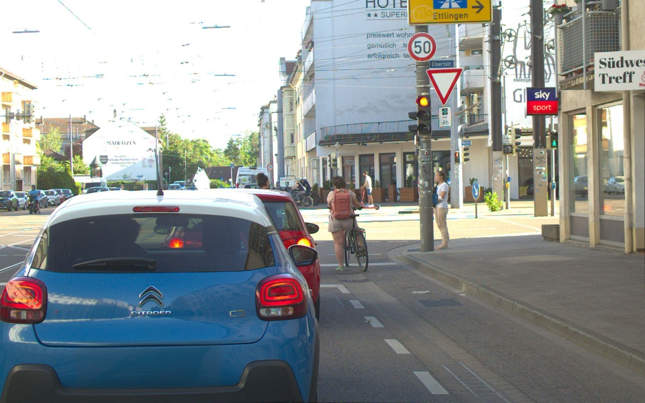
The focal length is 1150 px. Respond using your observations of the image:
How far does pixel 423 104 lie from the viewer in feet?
244

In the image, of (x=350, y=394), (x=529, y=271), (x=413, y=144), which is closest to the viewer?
(x=350, y=394)

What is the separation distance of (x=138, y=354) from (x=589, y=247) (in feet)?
56.7

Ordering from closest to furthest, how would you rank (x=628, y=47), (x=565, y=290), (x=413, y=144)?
(x=565, y=290) → (x=628, y=47) → (x=413, y=144)

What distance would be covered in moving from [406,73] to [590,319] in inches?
2495

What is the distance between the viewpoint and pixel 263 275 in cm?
600

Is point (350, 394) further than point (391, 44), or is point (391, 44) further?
point (391, 44)

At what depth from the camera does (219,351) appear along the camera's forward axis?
18.2ft

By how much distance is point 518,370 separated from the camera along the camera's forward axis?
30.5 ft

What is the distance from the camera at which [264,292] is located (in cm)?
579

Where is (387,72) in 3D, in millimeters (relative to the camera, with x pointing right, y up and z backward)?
(4304, 7977, -74074)

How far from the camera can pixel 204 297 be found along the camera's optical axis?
5660 mm

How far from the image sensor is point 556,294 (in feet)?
45.7

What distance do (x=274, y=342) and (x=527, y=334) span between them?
628 cm

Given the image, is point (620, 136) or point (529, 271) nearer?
point (529, 271)

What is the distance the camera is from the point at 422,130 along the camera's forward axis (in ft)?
244

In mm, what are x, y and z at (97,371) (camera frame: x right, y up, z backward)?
(-1060, -827, -5485)

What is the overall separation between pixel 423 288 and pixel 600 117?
6.31m

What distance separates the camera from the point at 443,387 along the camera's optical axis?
8754mm

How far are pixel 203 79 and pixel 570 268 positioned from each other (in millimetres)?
30314

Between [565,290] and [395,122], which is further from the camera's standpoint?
[395,122]

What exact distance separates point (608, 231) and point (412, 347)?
36.5ft

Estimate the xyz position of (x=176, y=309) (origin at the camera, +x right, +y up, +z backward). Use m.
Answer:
(-0.70, -0.54, -5.58)
